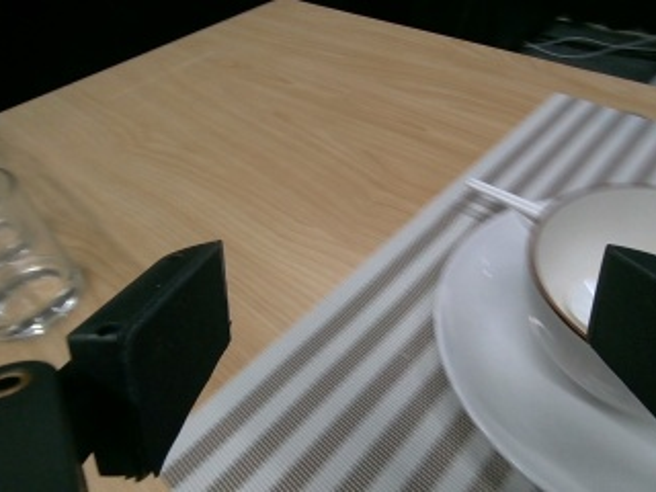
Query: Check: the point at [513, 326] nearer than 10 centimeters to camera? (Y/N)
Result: N
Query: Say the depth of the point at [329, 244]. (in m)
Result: 0.316 meters
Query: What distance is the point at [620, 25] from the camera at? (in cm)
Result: 168.2 centimeters
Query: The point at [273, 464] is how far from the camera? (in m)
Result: 0.217 meters
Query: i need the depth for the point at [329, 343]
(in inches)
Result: 10.2 inches
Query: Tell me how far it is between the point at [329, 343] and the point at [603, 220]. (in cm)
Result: 16.4 centimeters
